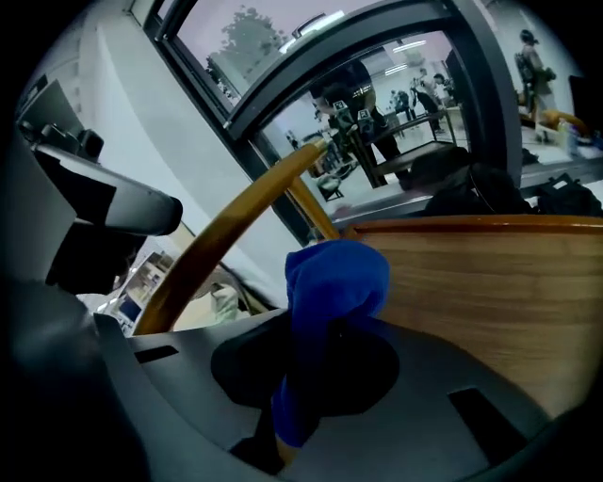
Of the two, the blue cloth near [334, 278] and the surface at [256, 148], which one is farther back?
the surface at [256, 148]
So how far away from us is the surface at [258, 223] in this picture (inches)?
around 22.5 in
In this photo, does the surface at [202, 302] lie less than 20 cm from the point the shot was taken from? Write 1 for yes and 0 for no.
0
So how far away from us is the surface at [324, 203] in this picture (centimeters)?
around 105.3 cm
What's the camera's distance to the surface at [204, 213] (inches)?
around 16.2 in
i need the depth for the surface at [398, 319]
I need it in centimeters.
around 10.0 cm
